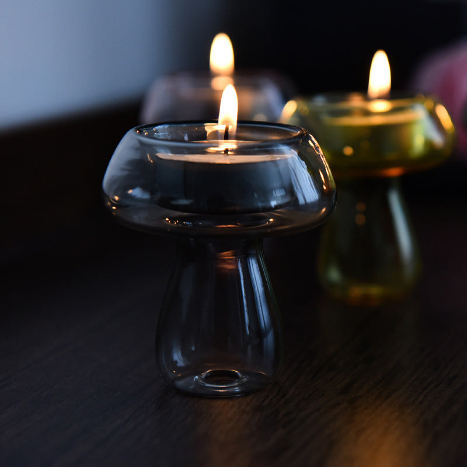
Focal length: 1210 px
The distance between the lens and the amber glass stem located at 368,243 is 44.1 cm.
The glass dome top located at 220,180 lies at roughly 32.2 cm from the camera.
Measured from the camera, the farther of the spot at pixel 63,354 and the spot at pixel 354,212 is the spot at pixel 354,212.
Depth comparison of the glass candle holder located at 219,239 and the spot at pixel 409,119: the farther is the spot at pixel 409,119.
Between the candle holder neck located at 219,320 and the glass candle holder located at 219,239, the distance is 3.1 cm.
